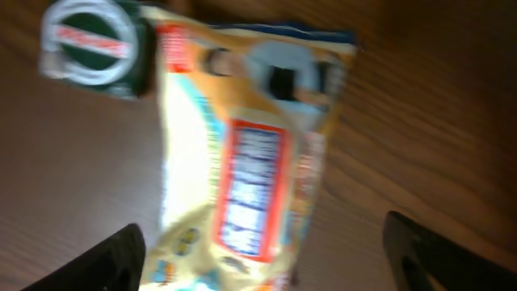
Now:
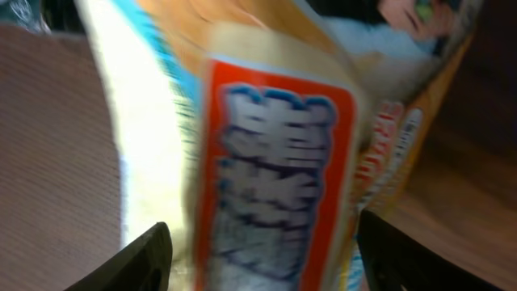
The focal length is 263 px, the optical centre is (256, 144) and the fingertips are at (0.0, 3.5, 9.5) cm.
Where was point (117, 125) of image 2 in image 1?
[167, 145]
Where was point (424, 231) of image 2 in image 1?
[327, 202]
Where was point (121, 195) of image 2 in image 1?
[162, 189]
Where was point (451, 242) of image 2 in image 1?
[341, 206]
